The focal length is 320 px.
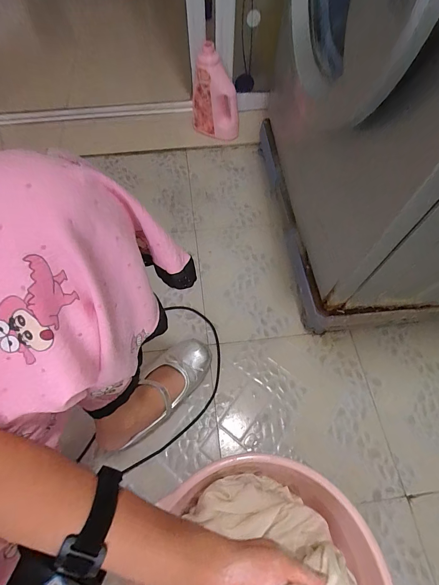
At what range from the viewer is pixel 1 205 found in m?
0.20

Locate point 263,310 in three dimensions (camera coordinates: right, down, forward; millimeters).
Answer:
(96, 38, 687)

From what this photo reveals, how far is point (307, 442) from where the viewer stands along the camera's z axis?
1.876 ft

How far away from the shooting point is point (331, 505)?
48.8 cm

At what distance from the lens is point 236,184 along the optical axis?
843 mm

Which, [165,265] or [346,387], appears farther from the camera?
[346,387]

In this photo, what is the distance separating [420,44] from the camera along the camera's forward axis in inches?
10.15

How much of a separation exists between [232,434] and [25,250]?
0.49 meters

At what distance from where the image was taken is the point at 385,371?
0.63 metres

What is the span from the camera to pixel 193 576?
0.28 meters

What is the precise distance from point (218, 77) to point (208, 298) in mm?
545

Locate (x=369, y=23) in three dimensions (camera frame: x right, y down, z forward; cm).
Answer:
(13.7, -24.6, 29.2)

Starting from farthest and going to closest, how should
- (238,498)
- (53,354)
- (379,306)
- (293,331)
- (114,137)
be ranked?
(114,137), (293,331), (379,306), (238,498), (53,354)

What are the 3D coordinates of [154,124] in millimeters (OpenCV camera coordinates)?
(-196, -504, 959)

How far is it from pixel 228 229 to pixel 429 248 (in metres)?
0.46

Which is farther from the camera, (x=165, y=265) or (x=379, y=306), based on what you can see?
(x=379, y=306)

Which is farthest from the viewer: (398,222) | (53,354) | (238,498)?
(238,498)

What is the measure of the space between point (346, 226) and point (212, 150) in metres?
0.53

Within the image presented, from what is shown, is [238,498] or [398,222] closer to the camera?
[398,222]

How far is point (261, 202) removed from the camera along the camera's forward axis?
82.8 cm

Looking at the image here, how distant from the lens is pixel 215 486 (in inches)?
17.51

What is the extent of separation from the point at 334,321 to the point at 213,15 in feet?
2.54

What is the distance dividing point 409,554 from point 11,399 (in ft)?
2.00
